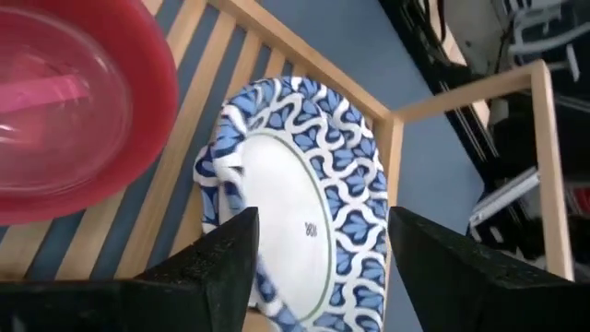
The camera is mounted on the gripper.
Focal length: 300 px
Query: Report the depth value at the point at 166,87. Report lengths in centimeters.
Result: about 14.0cm
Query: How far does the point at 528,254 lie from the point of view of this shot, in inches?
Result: about 26.9in
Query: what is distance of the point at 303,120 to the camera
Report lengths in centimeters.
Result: about 22.3cm
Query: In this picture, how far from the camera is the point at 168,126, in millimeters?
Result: about 135mm
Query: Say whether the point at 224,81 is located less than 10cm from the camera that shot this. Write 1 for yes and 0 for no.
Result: 0
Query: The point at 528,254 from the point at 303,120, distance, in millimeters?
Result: about 741mm
